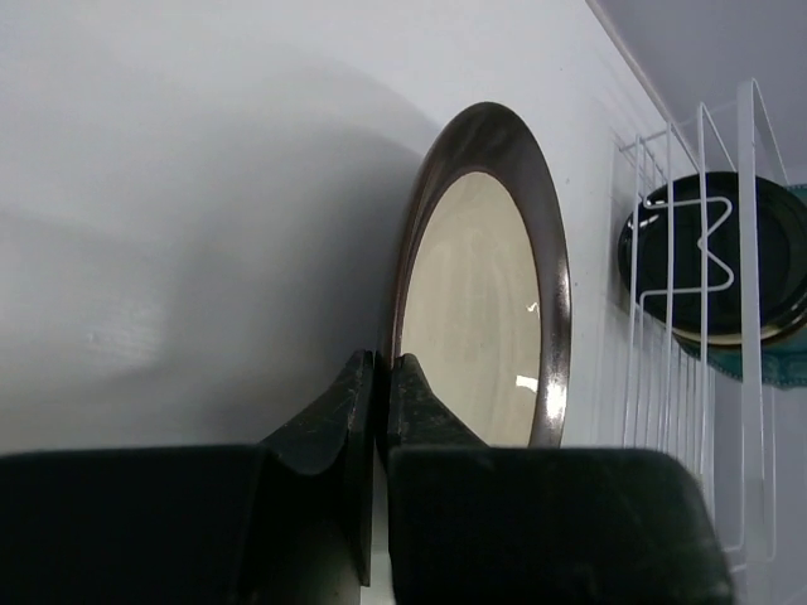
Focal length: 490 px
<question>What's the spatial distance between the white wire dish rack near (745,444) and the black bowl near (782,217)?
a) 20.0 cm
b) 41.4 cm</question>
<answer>a</answer>
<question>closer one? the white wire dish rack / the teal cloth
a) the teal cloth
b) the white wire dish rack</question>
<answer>b</answer>
